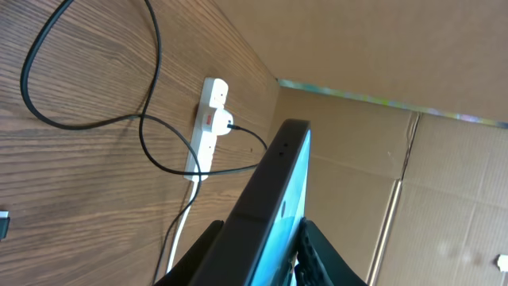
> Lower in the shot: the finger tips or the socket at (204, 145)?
the finger tips
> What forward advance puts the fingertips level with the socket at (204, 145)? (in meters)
0.38 meters
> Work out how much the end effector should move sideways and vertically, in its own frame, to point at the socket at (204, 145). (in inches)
4 inches left, then 6 inches down
